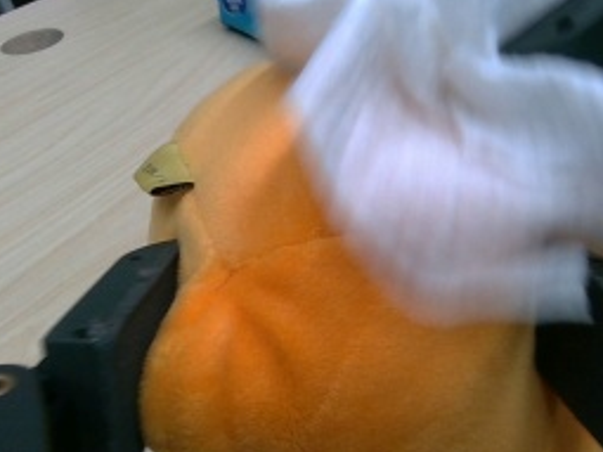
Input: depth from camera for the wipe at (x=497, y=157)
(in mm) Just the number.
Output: 76
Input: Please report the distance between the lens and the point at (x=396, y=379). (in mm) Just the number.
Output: 66
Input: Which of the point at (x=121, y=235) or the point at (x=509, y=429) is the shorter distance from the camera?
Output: point at (x=509, y=429)
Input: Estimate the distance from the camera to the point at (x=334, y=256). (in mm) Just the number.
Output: 71
